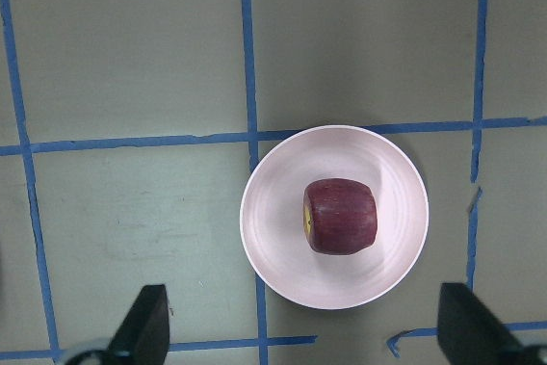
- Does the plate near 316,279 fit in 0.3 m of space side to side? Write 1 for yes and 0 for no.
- 1
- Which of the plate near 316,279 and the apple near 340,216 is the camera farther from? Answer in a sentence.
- In terms of distance to the camera, between the plate near 316,279 and the apple near 340,216 the larger belongs to the plate.
